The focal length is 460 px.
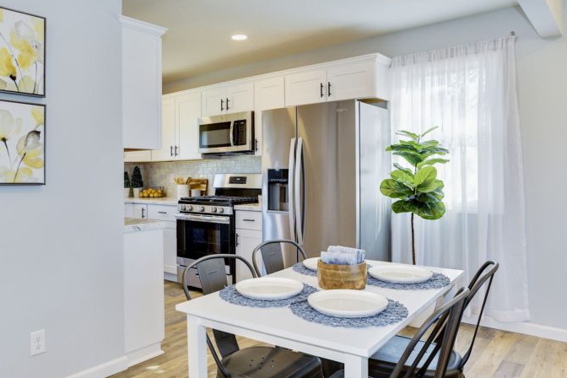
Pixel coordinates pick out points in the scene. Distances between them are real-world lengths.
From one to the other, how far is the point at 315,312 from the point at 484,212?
8.27 ft

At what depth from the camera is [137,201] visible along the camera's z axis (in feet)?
17.9

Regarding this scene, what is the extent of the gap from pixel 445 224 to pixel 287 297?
8.10 feet

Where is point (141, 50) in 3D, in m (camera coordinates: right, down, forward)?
(-0.94, -0.92, 2.94)

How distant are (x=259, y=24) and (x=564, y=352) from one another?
129 inches

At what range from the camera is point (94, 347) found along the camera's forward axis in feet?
8.71

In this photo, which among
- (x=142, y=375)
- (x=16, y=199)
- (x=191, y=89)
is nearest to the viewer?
(x=16, y=199)

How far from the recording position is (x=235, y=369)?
1.87m

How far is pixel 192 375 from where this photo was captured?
166 cm

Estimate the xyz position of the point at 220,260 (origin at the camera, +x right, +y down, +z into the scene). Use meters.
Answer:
(-0.30, 0.33, 2.11)

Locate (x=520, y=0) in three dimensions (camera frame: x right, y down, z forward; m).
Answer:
(1.33, -1.07, 2.71)

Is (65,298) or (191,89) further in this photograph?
(191,89)

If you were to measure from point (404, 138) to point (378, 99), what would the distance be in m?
0.40

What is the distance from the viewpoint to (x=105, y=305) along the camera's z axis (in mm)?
2712

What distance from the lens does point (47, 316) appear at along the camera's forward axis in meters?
2.42

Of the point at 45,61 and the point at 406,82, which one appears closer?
the point at 45,61

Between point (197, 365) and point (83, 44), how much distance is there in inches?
77.3

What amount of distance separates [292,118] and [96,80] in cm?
181

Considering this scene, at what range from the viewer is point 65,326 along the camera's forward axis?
250cm

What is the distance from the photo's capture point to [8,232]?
2.25m

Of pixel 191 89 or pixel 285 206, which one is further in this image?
pixel 191 89

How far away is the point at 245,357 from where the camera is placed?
198cm

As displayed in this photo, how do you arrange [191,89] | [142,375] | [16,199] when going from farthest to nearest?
[191,89] > [142,375] > [16,199]
